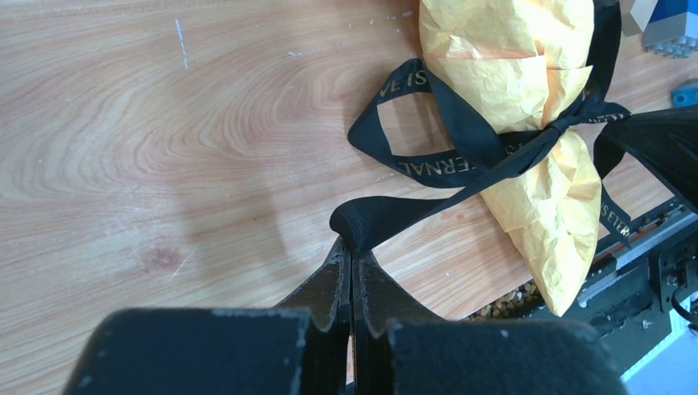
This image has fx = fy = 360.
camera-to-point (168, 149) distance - 170 mm.
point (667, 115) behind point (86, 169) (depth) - 57 mm.
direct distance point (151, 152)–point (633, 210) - 406 mm.
